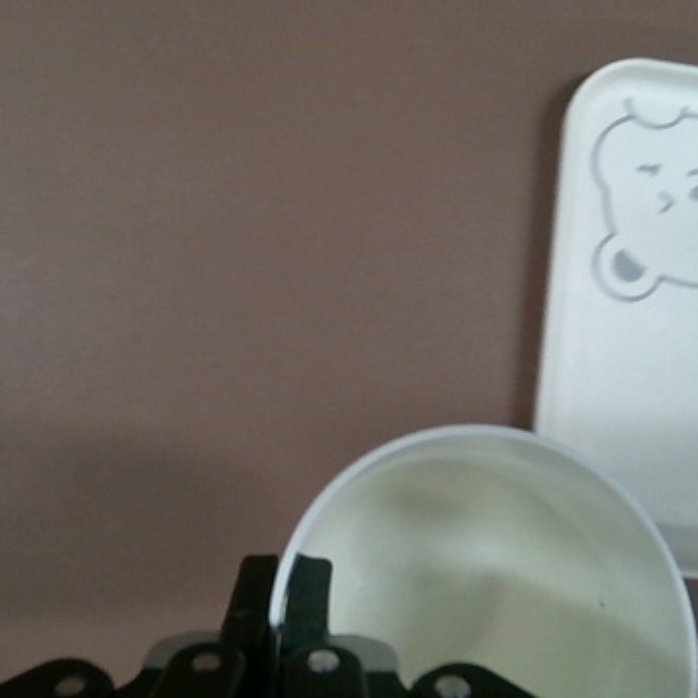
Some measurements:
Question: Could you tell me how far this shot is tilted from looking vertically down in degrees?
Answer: 6 degrees

